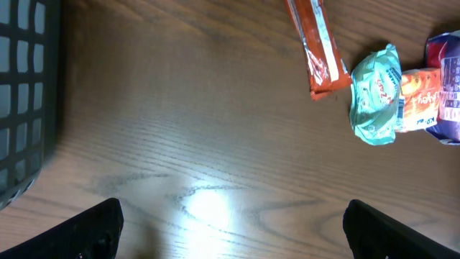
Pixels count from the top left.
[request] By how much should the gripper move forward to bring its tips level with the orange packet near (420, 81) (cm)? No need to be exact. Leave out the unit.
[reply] 20
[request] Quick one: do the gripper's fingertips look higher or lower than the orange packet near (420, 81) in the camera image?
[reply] lower
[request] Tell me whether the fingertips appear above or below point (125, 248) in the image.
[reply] above
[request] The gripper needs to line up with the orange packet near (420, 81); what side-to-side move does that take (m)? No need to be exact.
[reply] 0.22 to the right
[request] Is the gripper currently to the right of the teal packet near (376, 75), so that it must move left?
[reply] no
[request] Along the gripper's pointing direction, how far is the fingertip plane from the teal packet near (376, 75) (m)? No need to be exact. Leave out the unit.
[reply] 0.19
